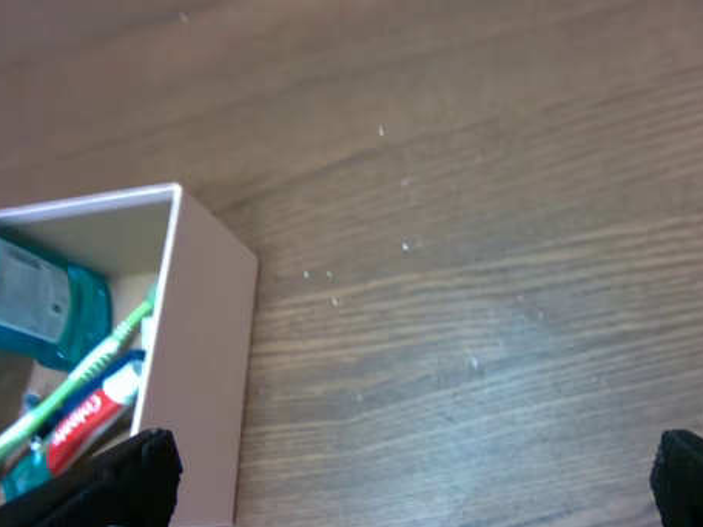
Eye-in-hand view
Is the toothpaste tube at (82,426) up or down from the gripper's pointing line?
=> Down.
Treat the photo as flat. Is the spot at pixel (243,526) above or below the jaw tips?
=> Below.
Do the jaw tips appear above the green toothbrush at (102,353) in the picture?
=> No.
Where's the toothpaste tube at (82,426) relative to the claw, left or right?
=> Left.
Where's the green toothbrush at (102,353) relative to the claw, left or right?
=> Left.
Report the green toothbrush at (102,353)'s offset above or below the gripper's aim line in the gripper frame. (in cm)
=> 12.8 cm down.
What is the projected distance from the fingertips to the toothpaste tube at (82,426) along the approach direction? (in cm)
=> 17.8 cm.
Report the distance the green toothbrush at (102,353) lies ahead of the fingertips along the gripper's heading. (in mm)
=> 228 mm.
